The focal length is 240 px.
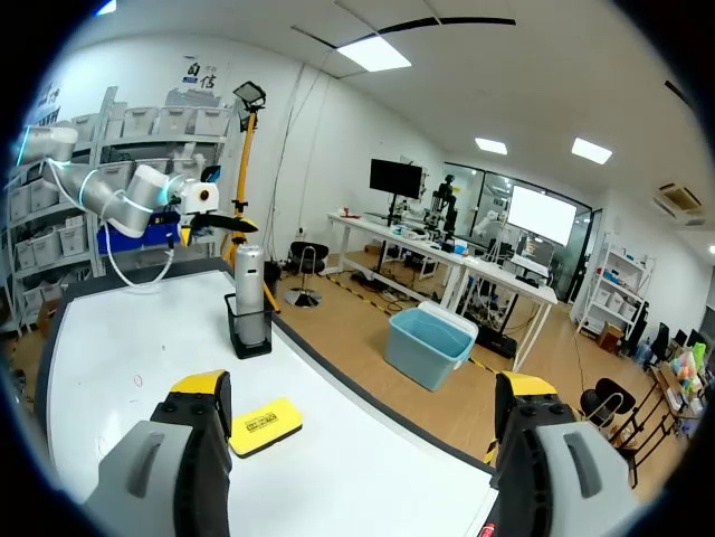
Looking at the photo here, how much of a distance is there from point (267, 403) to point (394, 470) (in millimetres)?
211

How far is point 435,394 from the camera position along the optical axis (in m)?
1.346

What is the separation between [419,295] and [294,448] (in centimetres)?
230.5

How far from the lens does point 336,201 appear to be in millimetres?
3346

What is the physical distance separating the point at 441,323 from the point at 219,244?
216.6 cm

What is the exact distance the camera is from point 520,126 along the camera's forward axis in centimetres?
238.1

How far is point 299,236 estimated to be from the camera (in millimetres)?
3078

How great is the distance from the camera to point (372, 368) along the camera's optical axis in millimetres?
1517

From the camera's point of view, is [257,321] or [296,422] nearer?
[296,422]

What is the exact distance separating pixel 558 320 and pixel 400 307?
2960 mm

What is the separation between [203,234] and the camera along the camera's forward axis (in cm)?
170.8

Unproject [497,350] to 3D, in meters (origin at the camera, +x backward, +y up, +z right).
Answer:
(-1.873, -0.721, 1.262)

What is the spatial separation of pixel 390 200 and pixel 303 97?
2515 millimetres

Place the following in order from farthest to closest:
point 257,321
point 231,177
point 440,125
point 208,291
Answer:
point 440,125 > point 231,177 > point 208,291 > point 257,321

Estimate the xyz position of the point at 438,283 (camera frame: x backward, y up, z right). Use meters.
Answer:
(-3.539, -0.150, 1.167)

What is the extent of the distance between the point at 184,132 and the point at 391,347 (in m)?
2.287

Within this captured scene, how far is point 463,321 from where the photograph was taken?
1662mm

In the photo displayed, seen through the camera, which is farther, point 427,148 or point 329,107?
point 427,148

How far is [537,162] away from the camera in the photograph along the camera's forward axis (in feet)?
11.007

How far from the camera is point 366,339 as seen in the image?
181.6 centimetres

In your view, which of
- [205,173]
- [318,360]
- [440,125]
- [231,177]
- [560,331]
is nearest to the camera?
[318,360]

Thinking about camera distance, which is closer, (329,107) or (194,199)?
(194,199)

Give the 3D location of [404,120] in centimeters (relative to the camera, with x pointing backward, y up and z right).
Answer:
(-374.1, 291.2, 78.8)
